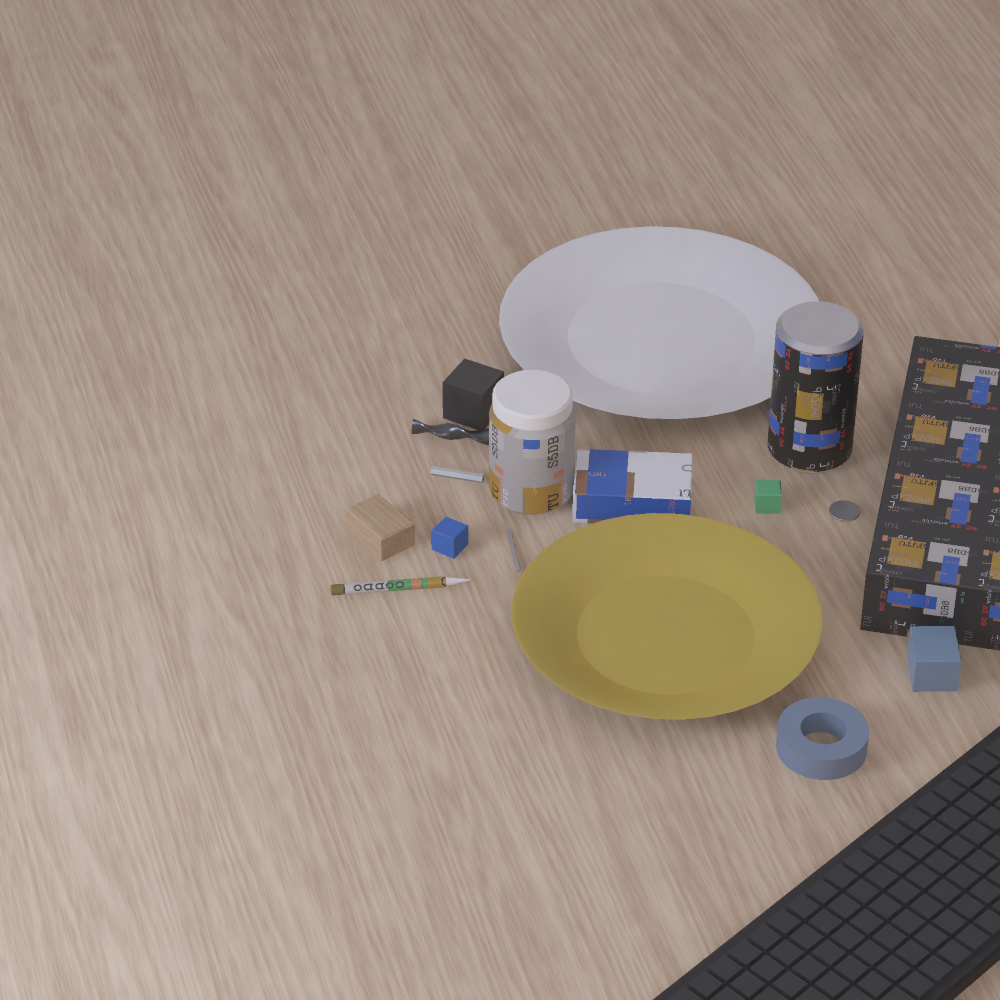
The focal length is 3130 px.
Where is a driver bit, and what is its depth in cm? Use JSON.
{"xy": [513, 550], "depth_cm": 233.4}
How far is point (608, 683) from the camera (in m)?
2.219
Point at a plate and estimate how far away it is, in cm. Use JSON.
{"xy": [653, 320], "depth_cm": 255.9}
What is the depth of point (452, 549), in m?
2.326
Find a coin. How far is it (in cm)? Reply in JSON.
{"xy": [844, 511], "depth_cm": 237.4}
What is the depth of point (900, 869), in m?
2.064
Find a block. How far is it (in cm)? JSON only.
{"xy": [933, 659], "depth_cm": 220.4}
